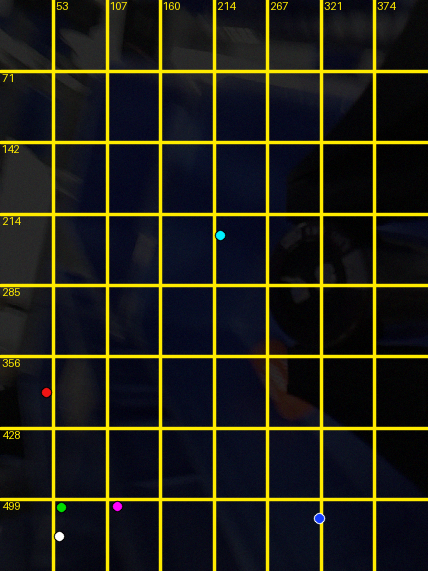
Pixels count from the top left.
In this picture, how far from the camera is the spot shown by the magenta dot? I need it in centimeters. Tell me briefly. Roughly 49.2 cm from the viewpoint.
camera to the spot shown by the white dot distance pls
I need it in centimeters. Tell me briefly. About 69.1 cm from the camera.
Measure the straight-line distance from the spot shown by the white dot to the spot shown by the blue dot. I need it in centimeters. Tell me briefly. Around 49.4 cm.
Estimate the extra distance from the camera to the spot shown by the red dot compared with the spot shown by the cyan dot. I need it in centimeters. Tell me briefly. The spot shown by the red dot sits 37.4 cm further back.
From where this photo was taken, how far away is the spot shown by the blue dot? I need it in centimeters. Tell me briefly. 36.4 cm or so.
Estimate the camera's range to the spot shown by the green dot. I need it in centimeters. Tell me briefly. It's roughly 70.8 cm from the lens.
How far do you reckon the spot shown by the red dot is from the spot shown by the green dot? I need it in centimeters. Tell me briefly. Best guess: 27.6 cm.
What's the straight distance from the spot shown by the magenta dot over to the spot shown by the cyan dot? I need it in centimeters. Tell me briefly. About 33.3 cm apart.
